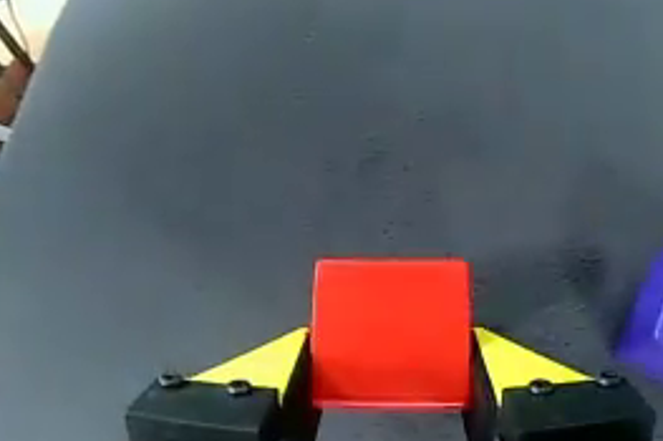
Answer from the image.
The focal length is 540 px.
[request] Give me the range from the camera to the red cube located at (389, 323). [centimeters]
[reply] It's about 9.4 centimeters away.
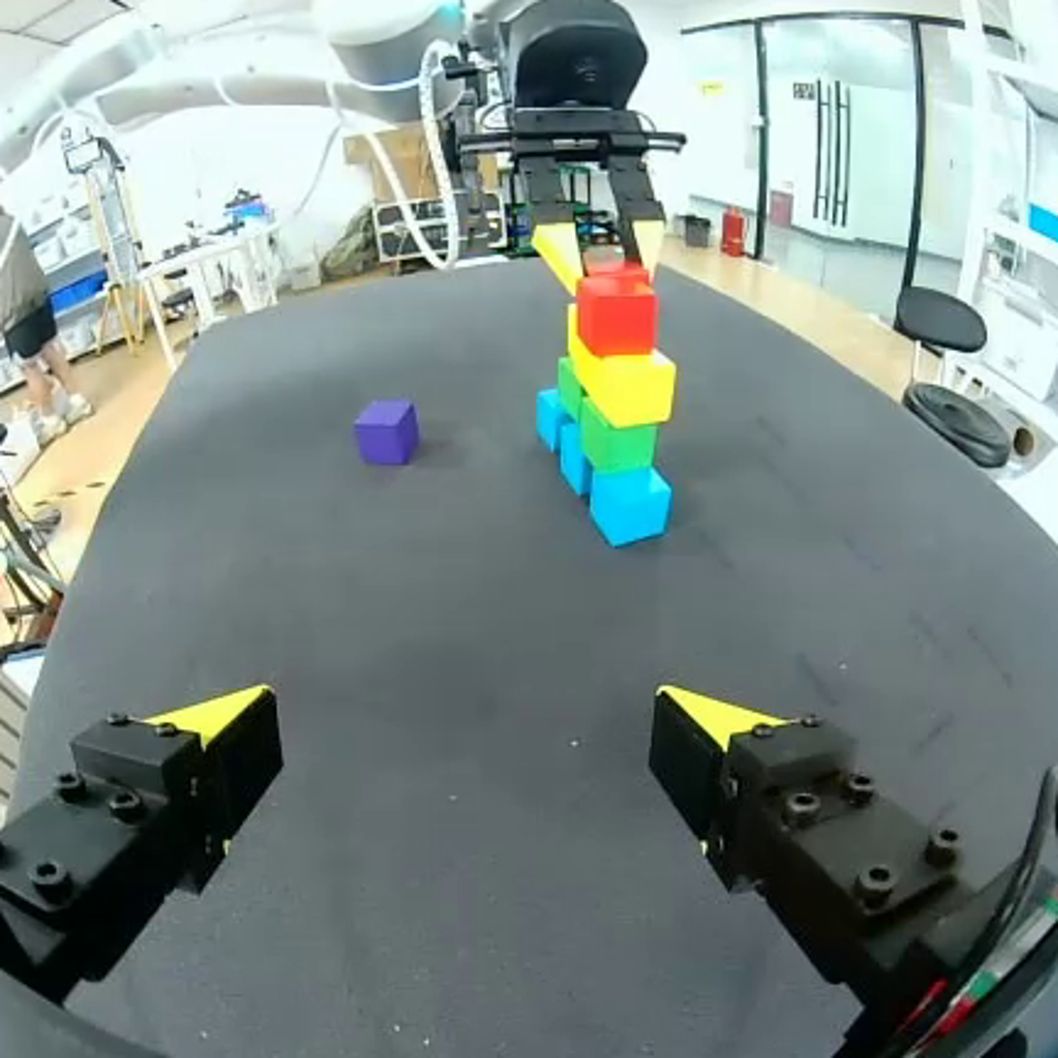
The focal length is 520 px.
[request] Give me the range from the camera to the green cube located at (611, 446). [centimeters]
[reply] It's about 24.1 centimeters away.
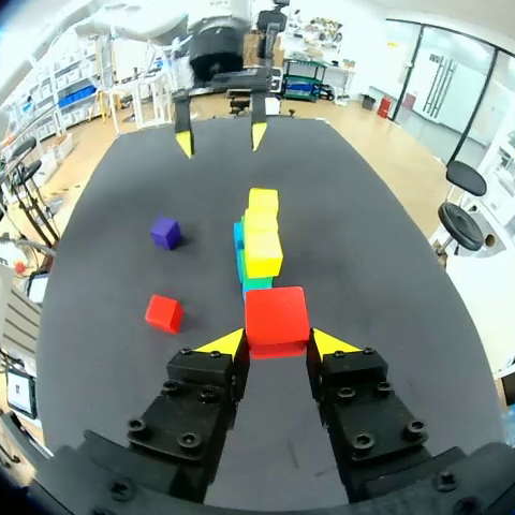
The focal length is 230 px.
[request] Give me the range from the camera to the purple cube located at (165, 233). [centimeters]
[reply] It's about 26.5 centimeters away.
